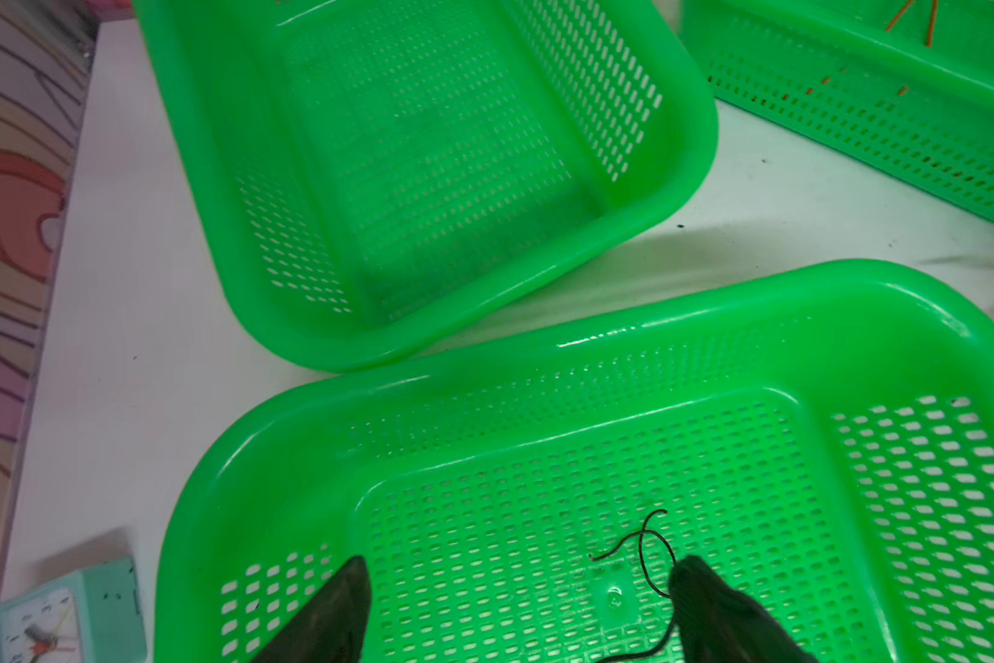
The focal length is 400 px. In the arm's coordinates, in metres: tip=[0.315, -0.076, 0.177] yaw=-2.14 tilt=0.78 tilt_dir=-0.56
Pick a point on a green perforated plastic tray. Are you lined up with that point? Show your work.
Green perforated plastic tray: at (565, 337)
Going straight down, the gripper lands at: (521, 530)
Gap right in the image: about 0.021 m
Gap up in the image: about 0.082 m
Image right, in the arm's axes = (cos(yaw), sin(yaw)) = (cos(-2.14), sin(-2.14)) = (-0.539, -0.842)
Image up, in the arm's axes = (-sin(yaw), cos(yaw)) = (0.842, -0.539)
Move = gap right * image right + gap up * image up = 0.021 * (-0.539, -0.842) + 0.082 * (0.842, -0.539) = (0.058, -0.062) m
New position = tip + move = (0.315, -0.076) + (0.058, -0.062) = (0.373, -0.138) m
Length of the move = sqrt(0.058^2 + (-0.062)^2) = 0.085 m
Lined up (within 0.02 m)? 0.085 >= 0.02, so no
